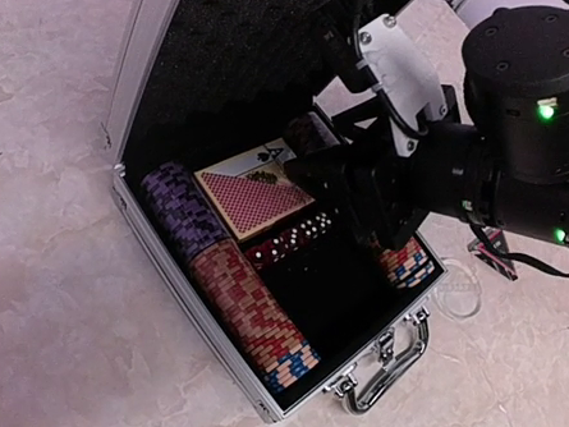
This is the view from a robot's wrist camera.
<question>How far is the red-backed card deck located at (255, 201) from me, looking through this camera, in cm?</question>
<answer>34.7</answer>
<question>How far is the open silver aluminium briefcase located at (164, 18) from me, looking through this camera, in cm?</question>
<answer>18.2</answer>
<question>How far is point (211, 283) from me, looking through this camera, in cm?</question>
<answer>28.9</answer>
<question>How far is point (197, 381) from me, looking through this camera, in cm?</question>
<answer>28.8</answer>
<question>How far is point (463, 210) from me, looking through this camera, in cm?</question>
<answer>23.5</answer>
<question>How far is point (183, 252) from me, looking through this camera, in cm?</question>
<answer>29.7</answer>
